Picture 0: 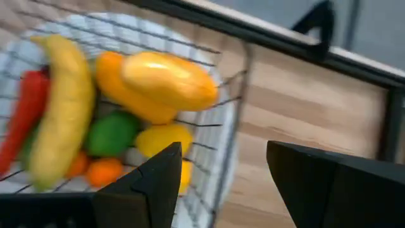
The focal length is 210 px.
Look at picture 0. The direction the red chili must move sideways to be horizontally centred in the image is right.
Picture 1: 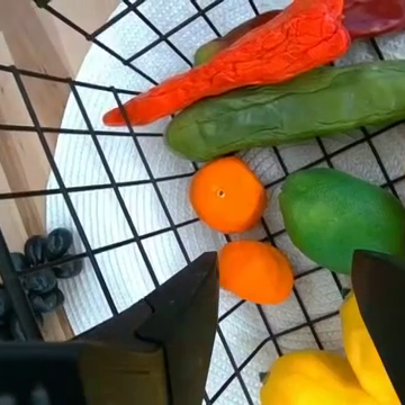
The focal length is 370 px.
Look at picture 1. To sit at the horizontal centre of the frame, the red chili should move left.
